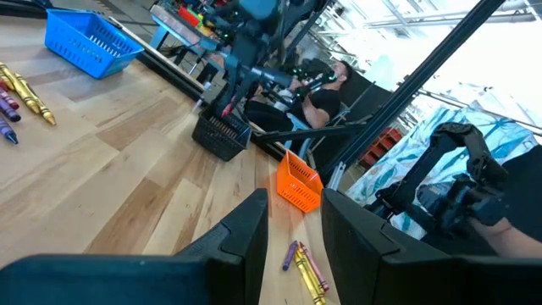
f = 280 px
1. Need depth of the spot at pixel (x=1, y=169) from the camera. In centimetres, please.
Roughly 24.4 centimetres
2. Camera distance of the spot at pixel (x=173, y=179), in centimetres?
Roughly 40.1 centimetres
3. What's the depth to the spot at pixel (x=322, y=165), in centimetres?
Roughly 83.4 centimetres
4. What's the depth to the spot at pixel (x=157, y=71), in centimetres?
Roughly 69.7 centimetres
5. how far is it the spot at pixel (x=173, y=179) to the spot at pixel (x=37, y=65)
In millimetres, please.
Roughly 253 millimetres
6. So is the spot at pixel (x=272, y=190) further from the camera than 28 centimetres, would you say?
Yes
